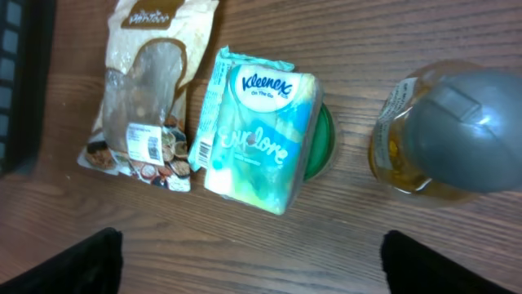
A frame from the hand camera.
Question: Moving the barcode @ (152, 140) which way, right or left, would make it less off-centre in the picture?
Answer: right

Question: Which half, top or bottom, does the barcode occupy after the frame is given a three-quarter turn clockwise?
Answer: bottom

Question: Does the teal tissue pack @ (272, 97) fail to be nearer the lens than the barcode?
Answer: no

